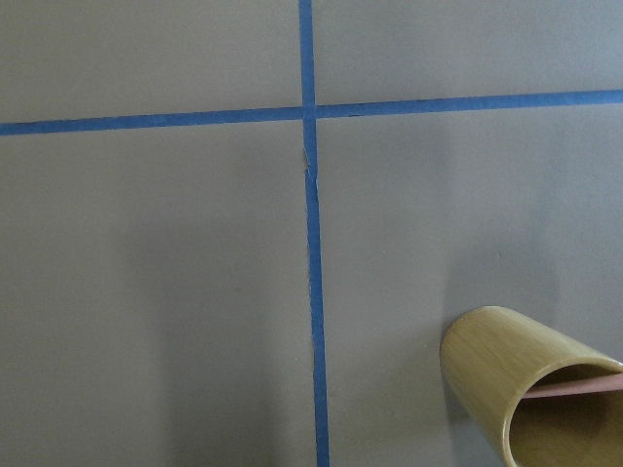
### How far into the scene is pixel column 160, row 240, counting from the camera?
0.363 m

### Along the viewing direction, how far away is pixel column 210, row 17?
0.358 m

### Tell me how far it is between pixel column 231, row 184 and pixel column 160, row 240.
0.073 m

